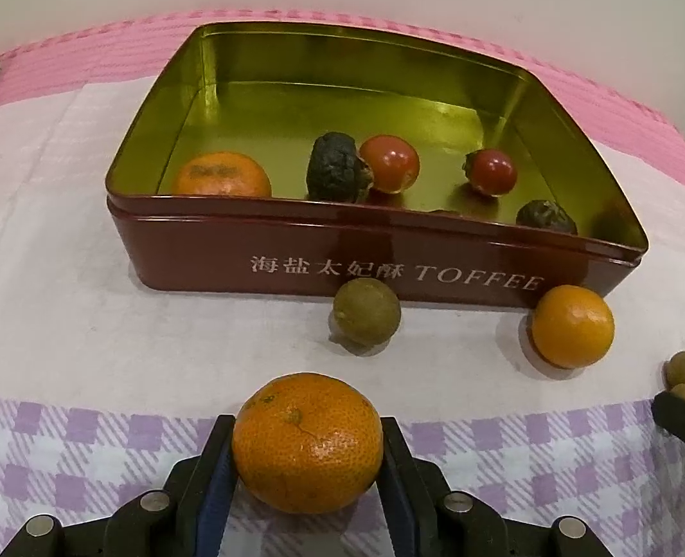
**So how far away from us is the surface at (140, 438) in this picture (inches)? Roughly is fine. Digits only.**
5

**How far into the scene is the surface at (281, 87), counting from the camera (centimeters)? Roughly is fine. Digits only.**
25

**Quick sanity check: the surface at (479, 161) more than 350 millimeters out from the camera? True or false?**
False

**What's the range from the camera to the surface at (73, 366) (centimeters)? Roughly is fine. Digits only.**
12

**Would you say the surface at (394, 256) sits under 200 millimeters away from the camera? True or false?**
True

